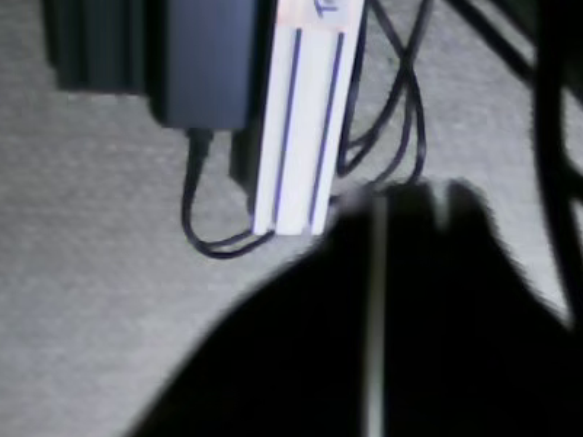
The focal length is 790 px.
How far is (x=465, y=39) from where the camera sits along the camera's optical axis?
0.65 metres

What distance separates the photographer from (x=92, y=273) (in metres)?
0.76

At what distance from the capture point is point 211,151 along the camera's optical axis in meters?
0.69

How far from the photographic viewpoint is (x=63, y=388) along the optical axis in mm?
848

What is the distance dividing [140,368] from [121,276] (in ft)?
0.42

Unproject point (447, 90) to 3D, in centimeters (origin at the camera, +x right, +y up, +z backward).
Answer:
(13.5, 10.8, -67.7)

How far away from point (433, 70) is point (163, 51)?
0.22 meters

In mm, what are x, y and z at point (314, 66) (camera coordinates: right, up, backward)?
(20, 107, -582)

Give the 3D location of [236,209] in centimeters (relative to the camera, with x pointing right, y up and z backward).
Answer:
(-4.6, 0.6, -73.3)

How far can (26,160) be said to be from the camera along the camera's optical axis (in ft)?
2.25

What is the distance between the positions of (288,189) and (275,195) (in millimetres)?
11

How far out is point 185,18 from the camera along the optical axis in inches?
21.95

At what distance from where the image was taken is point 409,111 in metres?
0.68

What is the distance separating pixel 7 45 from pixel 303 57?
0.22m

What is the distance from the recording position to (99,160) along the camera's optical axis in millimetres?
692

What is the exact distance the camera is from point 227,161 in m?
0.70
